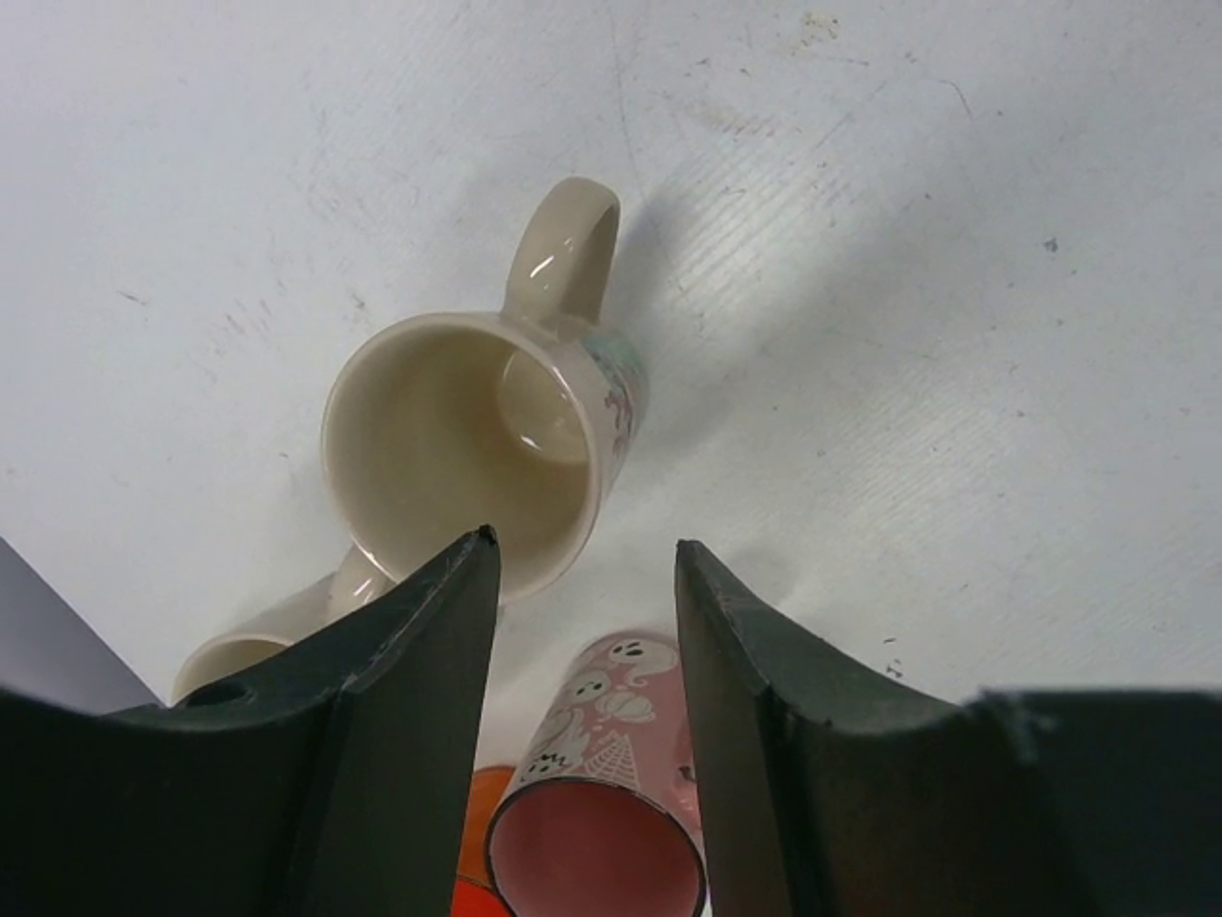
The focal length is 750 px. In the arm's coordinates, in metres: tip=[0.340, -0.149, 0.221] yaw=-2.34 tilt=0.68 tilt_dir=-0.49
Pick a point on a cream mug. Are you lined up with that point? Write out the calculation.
Cream mug: pixel (468, 419)
Where the gripper would land, going straight down: (700, 403)
Gap right in the picture ≈ -0.092 m
Gap up in the picture ≈ -0.003 m
Picture right, in the arm's axes = (cos(yaw), sin(yaw)) = (cos(-2.34), sin(-2.34)) = (-0.696, -0.718)
Picture up, in the arm's axes = (-sin(yaw), cos(yaw)) = (0.718, -0.696)
Move = gap right * picture right + gap up * picture up = -0.092 * (-0.696, -0.718) + (-0.003) * (0.718, -0.696) = (0.062, 0.068) m
Goal = tip + move = (0.340, -0.149) + (0.062, 0.068) = (0.402, -0.081) m
Length of the move = sqrt(0.062^2 + 0.068^2) = 0.092 m
Lined up (within 0.02 m)? 0.092 >= 0.02, so no
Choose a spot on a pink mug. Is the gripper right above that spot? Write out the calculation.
Pink mug: pixel (596, 822)
Where the gripper would land, going straight down: (700, 403)
Gap right in the picture ≈ -0.037 m
Gap up in the picture ≈ -0.197 m
Picture right, in the arm's axes = (cos(yaw), sin(yaw)) = (cos(-2.34), sin(-2.34)) = (-0.696, -0.718)
Picture up, in the arm's axes = (-sin(yaw), cos(yaw)) = (0.718, -0.696)
Move = gap right * picture right + gap up * picture up = -0.037 * (-0.696, -0.718) + (-0.197) * (0.718, -0.696) = (-0.116, 0.164) m
Goal = tip + move = (0.340, -0.149) + (-0.116, 0.164) = (0.224, 0.015) m
Length of the move = sqrt((-0.116)^2 + 0.164^2) = 0.201 m
Lined up (within 0.02 m)? 0.201 >= 0.02, so no
